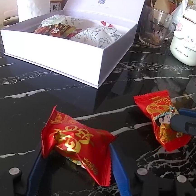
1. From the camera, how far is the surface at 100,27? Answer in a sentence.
It's roughly 0.241 metres from the lens.
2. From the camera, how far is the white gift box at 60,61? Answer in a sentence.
It's roughly 0.196 metres from the lens.
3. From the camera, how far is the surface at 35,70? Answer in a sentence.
It's roughly 0.212 metres from the lens.
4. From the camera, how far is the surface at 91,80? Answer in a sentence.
It's roughly 0.193 metres from the lens.
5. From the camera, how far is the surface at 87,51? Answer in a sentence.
It's roughly 0.167 metres from the lens.
